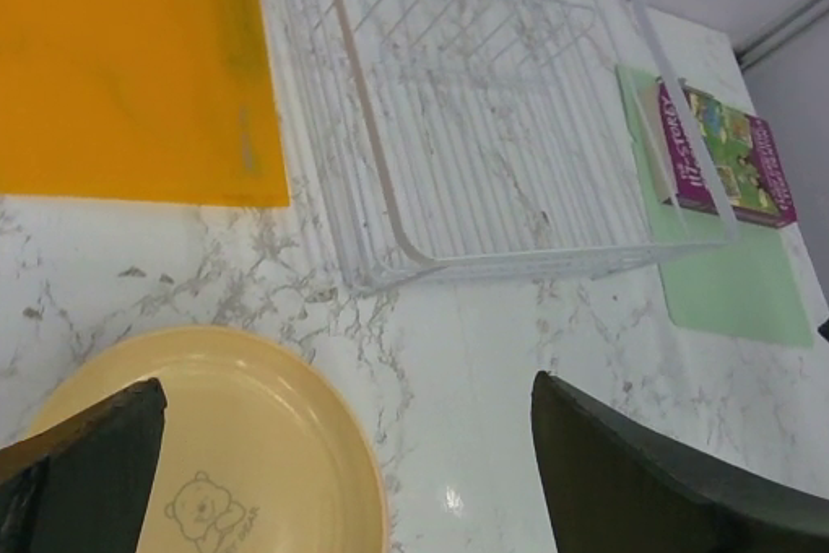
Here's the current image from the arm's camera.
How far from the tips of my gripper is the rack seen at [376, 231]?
The Euclidean distance from the gripper fingertips to the rack seen at [376, 231] is 0.344 m.
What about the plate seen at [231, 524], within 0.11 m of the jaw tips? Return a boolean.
false
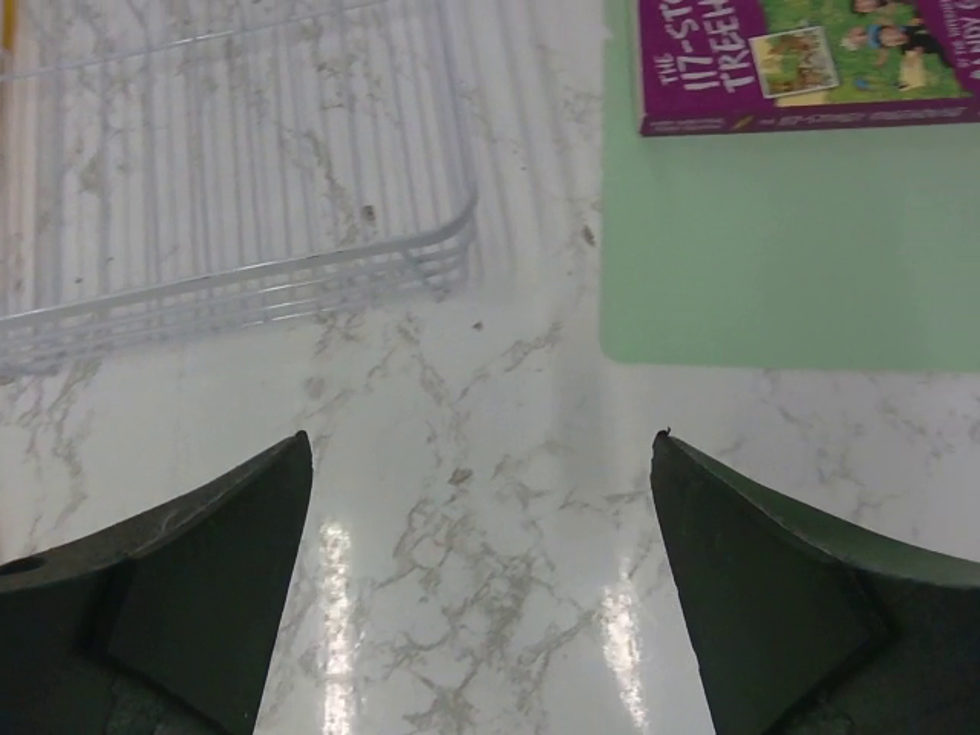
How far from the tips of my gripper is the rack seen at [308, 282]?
The Euclidean distance from the gripper fingertips to the rack seen at [308, 282] is 0.235 m.
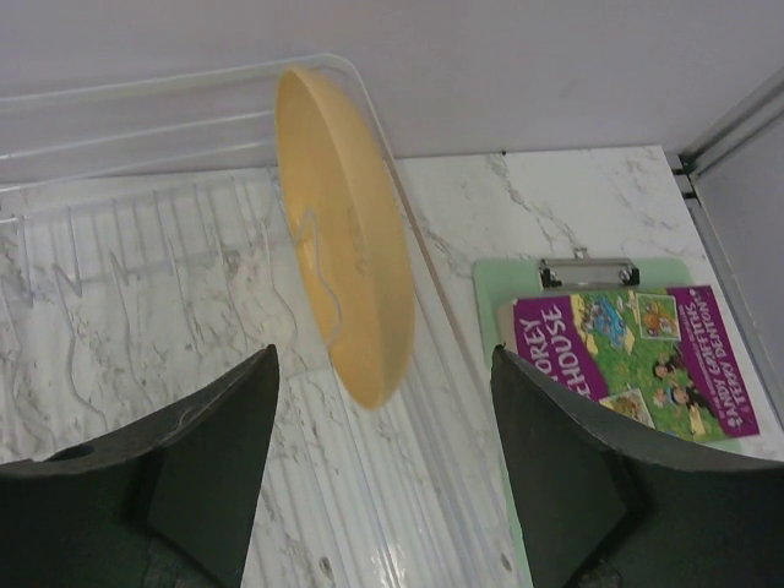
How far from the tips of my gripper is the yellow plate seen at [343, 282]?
The Euclidean distance from the gripper fingertips to the yellow plate is 0.155 m.
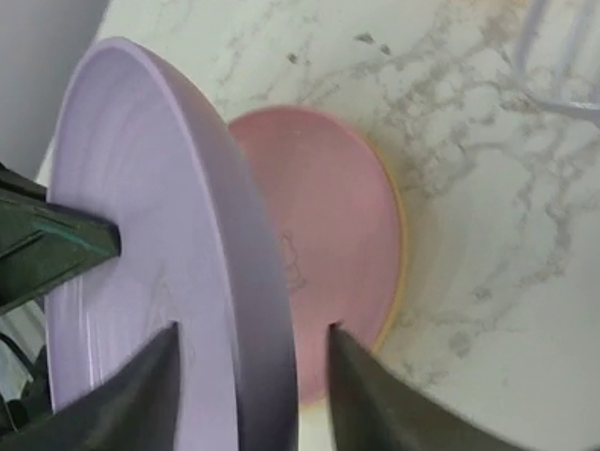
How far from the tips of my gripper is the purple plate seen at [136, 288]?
The Euclidean distance from the gripper fingertips to the purple plate seen at [136, 288] is 0.106 m.
